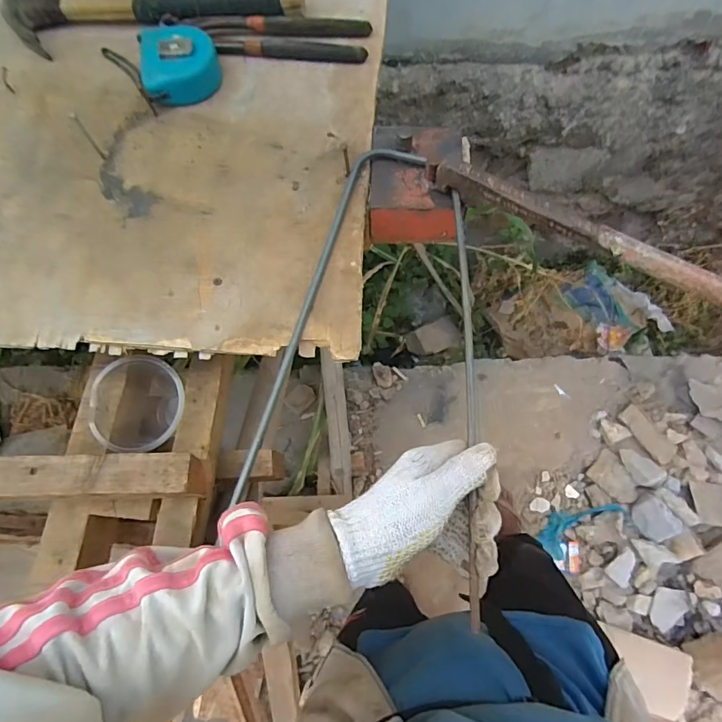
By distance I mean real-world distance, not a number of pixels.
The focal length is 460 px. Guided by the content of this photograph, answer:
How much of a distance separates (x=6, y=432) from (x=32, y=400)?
12.2cm

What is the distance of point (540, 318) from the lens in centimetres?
188.6

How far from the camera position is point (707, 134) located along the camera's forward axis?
4.667ft

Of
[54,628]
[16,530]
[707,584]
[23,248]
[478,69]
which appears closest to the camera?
[54,628]

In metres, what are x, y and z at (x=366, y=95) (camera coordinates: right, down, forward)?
(0.006, -0.280, 0.488)

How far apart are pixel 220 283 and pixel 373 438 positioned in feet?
3.273

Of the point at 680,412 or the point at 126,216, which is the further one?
the point at 680,412

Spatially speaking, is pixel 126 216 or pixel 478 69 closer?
pixel 126 216

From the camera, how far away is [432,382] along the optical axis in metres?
1.421

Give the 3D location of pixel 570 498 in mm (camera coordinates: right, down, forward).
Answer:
(585, 384, 1292)

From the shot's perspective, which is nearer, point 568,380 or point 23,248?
point 23,248

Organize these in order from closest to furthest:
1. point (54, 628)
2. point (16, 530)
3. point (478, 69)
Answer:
1. point (54, 628)
2. point (16, 530)
3. point (478, 69)

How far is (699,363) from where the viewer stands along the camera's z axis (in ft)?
4.636

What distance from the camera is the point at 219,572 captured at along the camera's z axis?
298 mm

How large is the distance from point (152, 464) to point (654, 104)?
1648 mm

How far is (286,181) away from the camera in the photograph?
0.457m

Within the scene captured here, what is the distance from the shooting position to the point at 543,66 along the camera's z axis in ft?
4.347

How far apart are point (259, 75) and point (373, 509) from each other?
1.543 ft

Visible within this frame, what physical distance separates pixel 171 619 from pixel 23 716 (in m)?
0.077

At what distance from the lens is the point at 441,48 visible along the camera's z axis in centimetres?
128.1

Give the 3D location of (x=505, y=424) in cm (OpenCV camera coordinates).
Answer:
(41.9, 18.4, 134.0)

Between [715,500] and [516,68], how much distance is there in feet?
4.306

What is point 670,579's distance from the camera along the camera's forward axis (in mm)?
1190
